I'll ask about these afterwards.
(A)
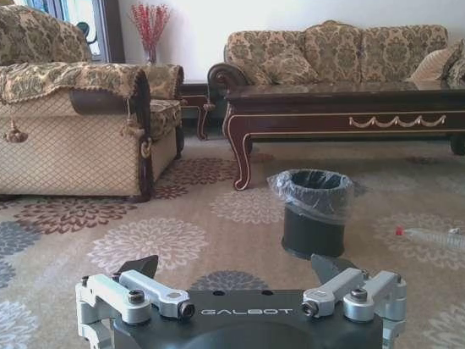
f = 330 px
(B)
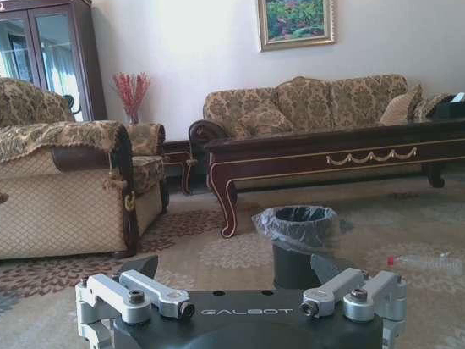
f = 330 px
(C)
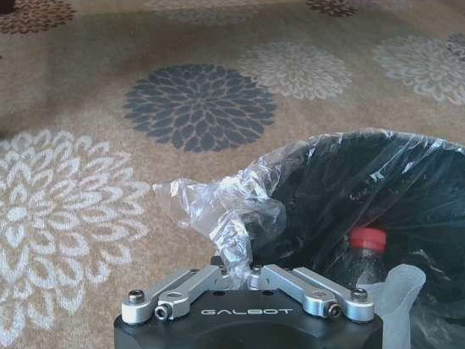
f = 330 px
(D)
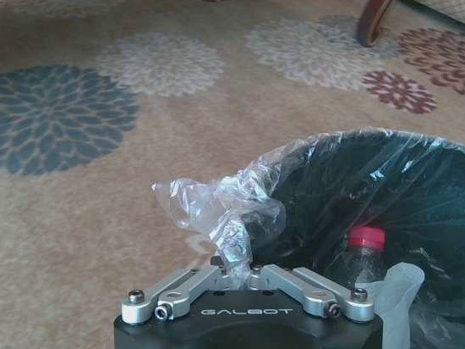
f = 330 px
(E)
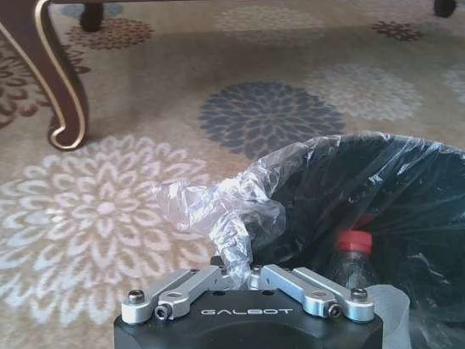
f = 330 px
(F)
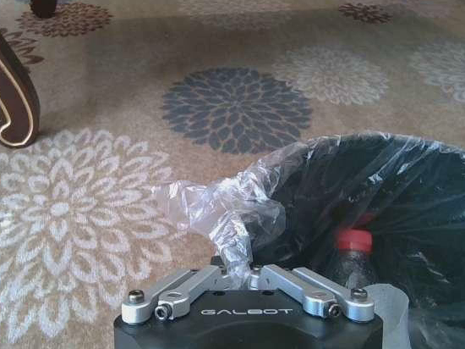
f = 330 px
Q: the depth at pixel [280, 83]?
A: about 93 centimetres
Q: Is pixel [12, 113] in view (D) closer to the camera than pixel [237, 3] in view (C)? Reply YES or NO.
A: YES
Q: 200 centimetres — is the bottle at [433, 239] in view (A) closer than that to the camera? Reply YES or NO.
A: YES
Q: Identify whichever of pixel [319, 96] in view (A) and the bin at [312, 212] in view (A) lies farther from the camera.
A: pixel [319, 96] in view (A)
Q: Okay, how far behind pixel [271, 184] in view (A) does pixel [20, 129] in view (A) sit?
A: about 34 centimetres
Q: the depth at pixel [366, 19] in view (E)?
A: about 148 centimetres
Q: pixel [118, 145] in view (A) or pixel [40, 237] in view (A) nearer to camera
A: pixel [40, 237] in view (A)
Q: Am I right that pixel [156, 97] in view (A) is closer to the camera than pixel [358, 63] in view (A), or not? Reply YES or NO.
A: YES
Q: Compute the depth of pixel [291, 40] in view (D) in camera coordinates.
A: about 111 centimetres
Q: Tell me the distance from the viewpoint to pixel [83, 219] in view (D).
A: about 53 centimetres
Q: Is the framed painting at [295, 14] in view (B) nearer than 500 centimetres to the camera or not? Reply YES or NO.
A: YES
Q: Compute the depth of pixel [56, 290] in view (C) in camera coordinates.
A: about 47 centimetres
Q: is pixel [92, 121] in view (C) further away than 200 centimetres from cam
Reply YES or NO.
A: NO
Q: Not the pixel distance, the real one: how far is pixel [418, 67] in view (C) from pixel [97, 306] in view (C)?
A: about 113 centimetres
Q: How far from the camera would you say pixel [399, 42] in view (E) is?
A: about 131 centimetres
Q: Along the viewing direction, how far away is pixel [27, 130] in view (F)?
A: about 66 centimetres
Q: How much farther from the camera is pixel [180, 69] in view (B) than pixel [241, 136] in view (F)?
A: 294 centimetres
